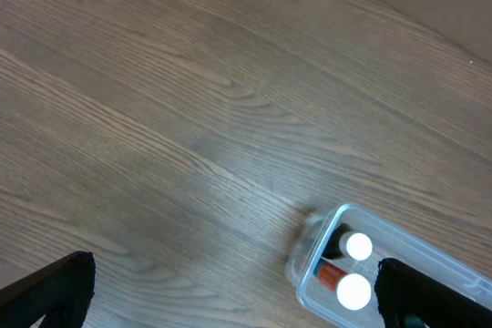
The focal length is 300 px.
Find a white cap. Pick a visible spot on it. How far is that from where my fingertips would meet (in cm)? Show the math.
Where the fingertips would meet: at (231, 269), depth ≈ 9.5 cm
White cap: at (353, 287), depth ≈ 29.3 cm
Ahead = object depth − fingertip depth = 29.3 − 9.5 = 19.8 cm
Right of the fingertips ≈ 12.0 cm
Down from the fingertips ≈ 8.8 cm
Straight-line distance = √(ahead² + right² + down²) = √(19.8² + 12.0² + 8.8²) = 24.8 cm
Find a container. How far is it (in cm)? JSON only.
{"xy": [395, 244], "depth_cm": 44.4}
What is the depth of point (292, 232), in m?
0.43
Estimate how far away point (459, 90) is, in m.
0.49
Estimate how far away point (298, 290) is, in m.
0.34
